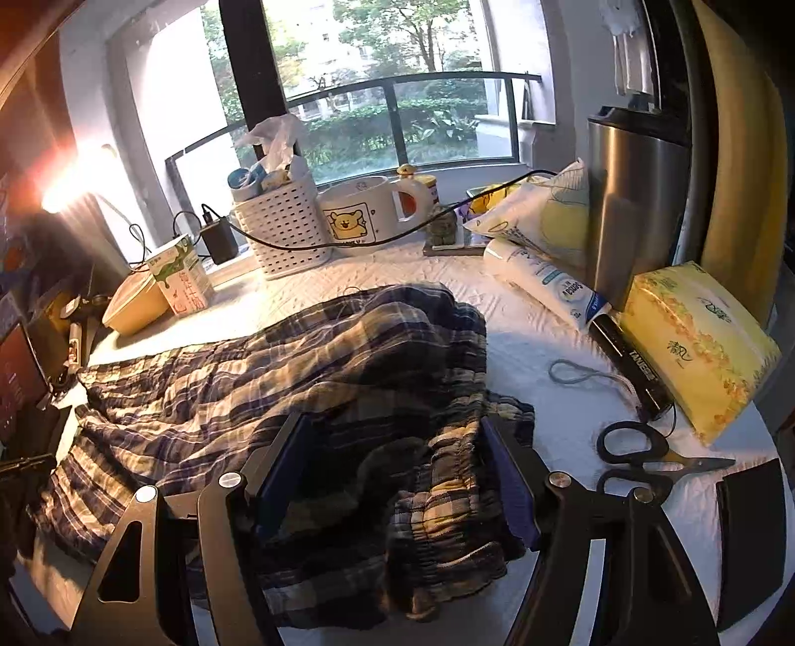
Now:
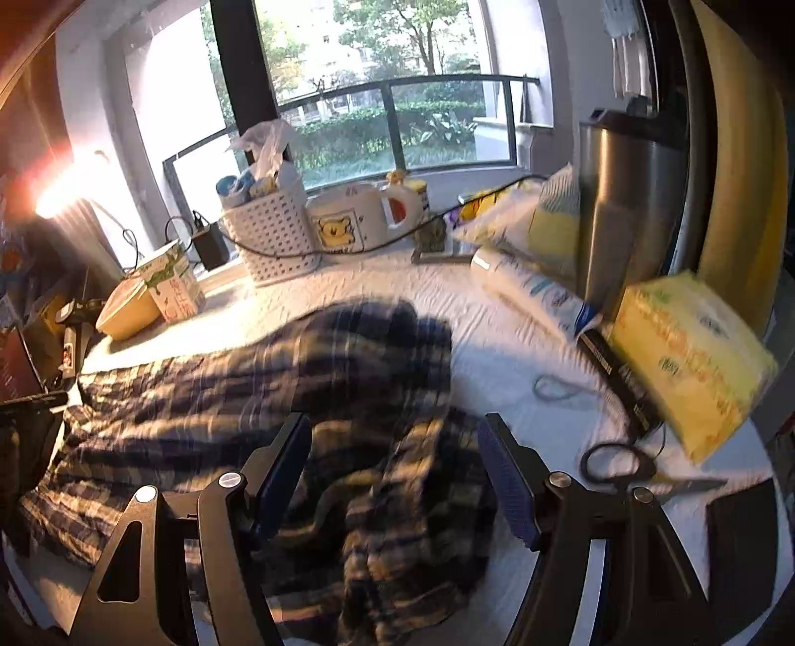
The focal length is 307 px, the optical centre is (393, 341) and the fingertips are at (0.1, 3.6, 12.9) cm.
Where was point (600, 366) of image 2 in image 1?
[612, 350]
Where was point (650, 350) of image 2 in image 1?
[658, 335]
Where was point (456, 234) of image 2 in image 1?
[469, 226]
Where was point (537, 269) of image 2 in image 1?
[548, 260]
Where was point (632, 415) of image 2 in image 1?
[644, 397]
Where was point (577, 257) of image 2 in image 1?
[587, 248]
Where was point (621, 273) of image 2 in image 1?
[629, 264]
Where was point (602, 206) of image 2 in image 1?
[610, 200]
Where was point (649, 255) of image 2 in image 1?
[655, 246]
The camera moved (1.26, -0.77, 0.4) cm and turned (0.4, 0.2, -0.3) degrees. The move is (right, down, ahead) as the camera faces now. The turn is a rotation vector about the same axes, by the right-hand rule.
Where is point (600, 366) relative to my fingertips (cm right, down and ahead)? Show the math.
Same point in image 1: (612, 350)
Lens distortion: too large to triangulate
Depth by eye ≈ 17.1 cm
Right of the camera ≈ 13.8 cm
Down from the camera ≈ 1.7 cm
From the fingertips = (right, down, depth) − fingertips = (13.8, 1.7, 17.1) − (0.1, 3.6, 12.9) = (13.7, -1.9, 4.2) cm
Between the fingers? no
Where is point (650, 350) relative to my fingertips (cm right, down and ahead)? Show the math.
Same point in image 1: (658, 335)
Lens distortion: too large to triangulate
Depth by eye ≈ 14.5 cm
Right of the camera ≈ 16.4 cm
Down from the camera ≈ 0.6 cm
From the fingertips = (right, down, depth) − fingertips = (16.4, 0.6, 14.5) − (0.1, 3.6, 12.9) = (16.3, -3.0, 1.6) cm
Between the fingers? no
